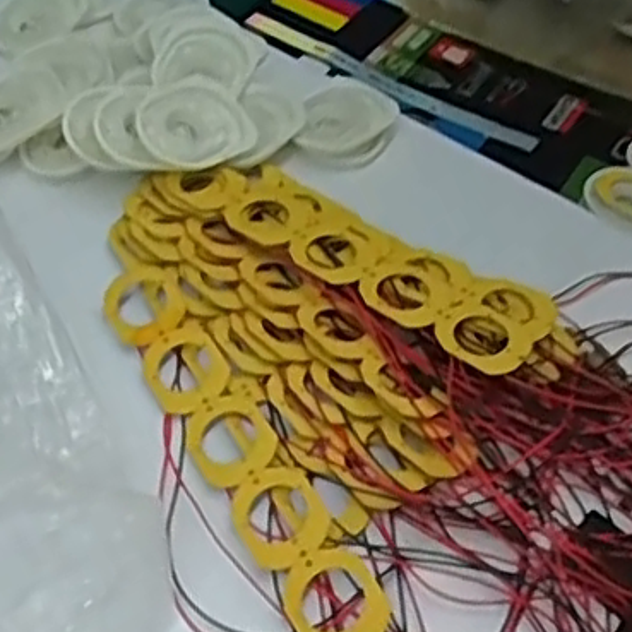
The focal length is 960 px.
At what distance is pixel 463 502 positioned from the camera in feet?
1.201

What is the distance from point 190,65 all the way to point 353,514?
0.257m

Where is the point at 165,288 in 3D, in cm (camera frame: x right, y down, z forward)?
(-6.6, -1.2, 42.0)

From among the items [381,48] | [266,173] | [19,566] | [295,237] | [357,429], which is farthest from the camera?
[381,48]

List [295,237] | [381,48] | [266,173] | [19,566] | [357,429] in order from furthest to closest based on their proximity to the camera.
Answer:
[381,48] → [266,173] → [295,237] → [357,429] → [19,566]

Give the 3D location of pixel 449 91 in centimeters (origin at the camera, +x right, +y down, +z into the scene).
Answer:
(8.2, -13.8, 59.1)

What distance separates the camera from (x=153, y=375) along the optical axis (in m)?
0.399

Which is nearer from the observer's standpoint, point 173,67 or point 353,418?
point 353,418

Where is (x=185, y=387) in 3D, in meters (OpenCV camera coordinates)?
(-0.053, 0.029, 0.395)

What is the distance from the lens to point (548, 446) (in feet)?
1.242

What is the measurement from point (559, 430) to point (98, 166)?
246 millimetres

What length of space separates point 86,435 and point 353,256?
0.141 meters

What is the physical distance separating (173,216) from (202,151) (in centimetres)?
3.8

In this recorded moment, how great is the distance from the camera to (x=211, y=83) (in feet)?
1.569

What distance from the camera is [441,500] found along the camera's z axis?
0.368m

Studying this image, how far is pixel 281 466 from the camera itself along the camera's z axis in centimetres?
36.7

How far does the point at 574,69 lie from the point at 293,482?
1.211ft

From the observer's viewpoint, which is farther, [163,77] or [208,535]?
[163,77]

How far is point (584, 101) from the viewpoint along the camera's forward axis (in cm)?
58.3

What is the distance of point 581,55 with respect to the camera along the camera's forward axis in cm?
61.1

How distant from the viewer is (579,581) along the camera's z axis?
347 millimetres

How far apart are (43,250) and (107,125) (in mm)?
68
